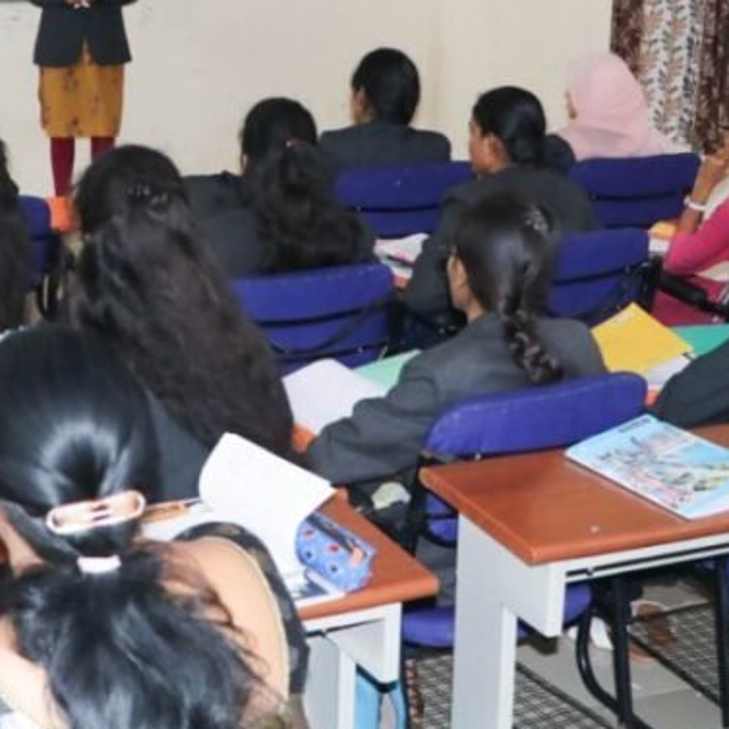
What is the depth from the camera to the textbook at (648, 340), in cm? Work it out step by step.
Edge pixels: (605, 319), (670, 377)
True size across the line of sight ≈ 18.1 cm
Size in the image = √((670 - 605)² + (377 - 319)²) = 87 px
Focal length ≈ 1730 px
Depth = focal length · true size / size in the image = 1730 · 18.1 / 87 = 359.9 cm
